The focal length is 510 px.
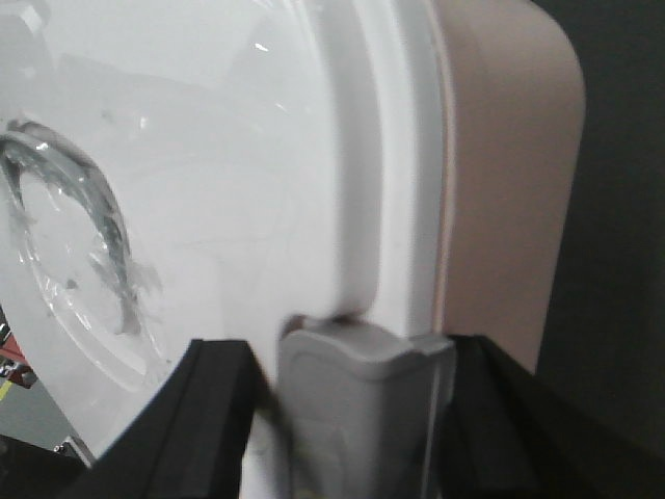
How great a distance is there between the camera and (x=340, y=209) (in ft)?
0.284

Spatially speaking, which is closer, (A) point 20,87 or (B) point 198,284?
(B) point 198,284

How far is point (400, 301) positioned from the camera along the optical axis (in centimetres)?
9.0

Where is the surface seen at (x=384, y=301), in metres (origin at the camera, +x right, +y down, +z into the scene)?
(0.009, 0.012, 0.092)

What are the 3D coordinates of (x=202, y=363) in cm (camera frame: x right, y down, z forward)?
(-2.4, 2.4, 9.4)

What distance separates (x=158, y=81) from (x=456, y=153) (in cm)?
6.6

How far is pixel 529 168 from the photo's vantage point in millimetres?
98

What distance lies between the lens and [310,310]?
0.095m

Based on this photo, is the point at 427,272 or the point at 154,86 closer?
the point at 427,272

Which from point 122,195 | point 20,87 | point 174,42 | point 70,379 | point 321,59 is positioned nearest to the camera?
point 321,59

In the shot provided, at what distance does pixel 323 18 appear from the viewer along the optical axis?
0.263 ft

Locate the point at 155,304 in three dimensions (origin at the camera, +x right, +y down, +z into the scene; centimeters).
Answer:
(-5.2, 2.1, 15.1)

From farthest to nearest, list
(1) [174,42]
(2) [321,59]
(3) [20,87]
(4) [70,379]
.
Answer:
(4) [70,379] > (3) [20,87] > (1) [174,42] > (2) [321,59]

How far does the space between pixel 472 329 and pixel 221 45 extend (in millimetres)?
72

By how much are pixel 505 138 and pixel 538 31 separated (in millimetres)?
25

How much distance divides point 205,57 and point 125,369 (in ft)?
0.478

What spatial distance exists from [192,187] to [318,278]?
0.040 meters

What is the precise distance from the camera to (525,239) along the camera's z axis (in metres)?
0.103

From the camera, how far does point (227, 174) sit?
10.5cm

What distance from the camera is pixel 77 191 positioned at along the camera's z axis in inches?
6.17

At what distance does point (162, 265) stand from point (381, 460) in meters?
0.077

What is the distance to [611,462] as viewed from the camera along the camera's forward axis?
0.224ft

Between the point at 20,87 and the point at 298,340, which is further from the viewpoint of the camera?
the point at 20,87
